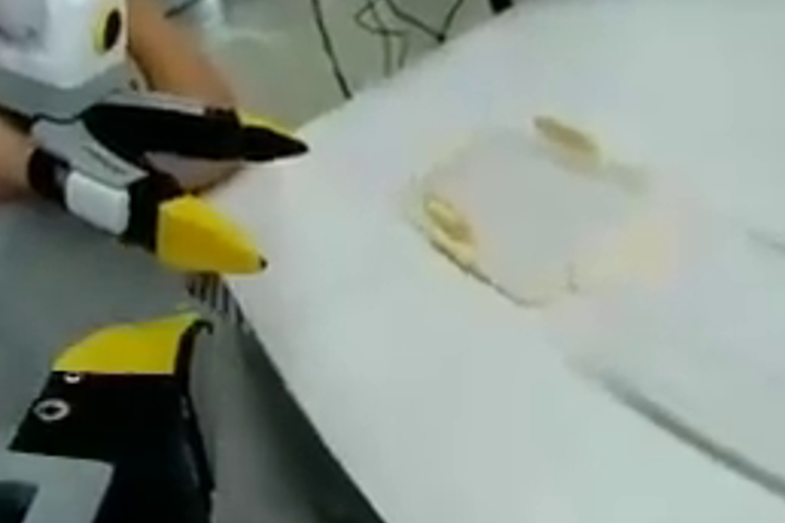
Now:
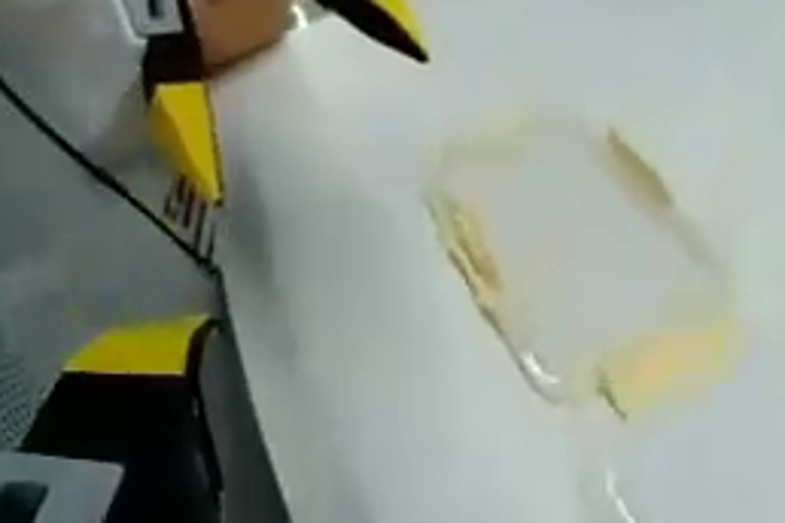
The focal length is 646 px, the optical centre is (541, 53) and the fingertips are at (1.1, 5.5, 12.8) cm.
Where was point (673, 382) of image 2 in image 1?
[630, 267]
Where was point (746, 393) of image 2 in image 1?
[690, 256]
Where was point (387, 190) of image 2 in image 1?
[365, 216]
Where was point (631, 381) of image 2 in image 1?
[594, 276]
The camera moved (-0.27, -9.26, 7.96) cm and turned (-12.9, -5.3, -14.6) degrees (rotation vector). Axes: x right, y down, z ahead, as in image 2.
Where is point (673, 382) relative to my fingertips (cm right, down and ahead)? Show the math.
Match in image 1: (630, 267)
Lens distortion: too large to triangulate
Depth ~ 24.4 cm
Right of the camera ~ 5.6 cm
Down from the camera ~ 13.9 cm
Offset = (right, down, depth) - fingertips = (5.6, 13.9, 24.4) - (1.1, 5.5, 12.8) = (4.5, 8.4, 11.6) cm
Between the fingers? no
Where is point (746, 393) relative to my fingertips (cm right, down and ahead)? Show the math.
Match in image 1: (690, 256)
Lens distortion: too large to triangulate
Depth ~ 23.2 cm
Right of the camera ~ 8.5 cm
Down from the camera ~ 14.2 cm
Offset = (right, down, depth) - fingertips = (8.5, 14.2, 23.2) - (1.1, 5.5, 12.8) = (7.4, 8.7, 10.4) cm
Between the fingers? no
